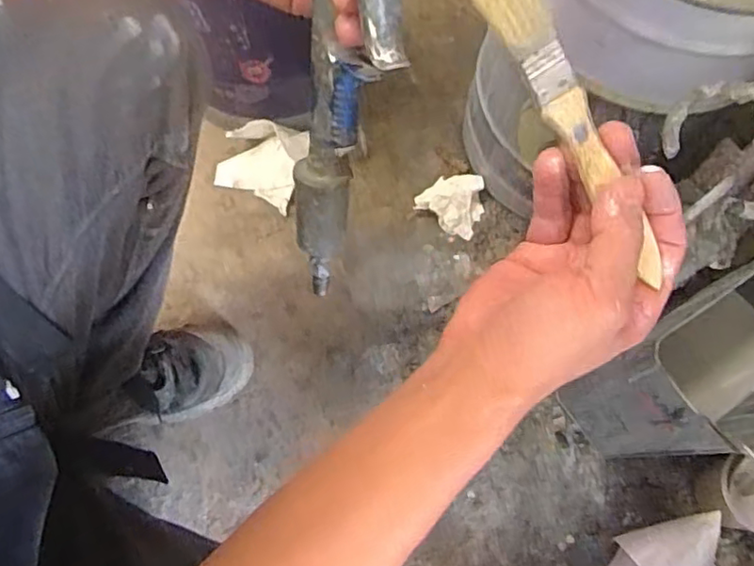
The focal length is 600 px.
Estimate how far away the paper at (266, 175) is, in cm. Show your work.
Edge pixels: (307, 132), (281, 215)
Actual size ≈ 10.7 cm
Size in pixels = sqrt((307 - 281)^2 + (215 - 132)^2) = 87 px
Distance = focal length * actual size / size in pixels = 600 * 10.7 / 87 = 73.8 cm
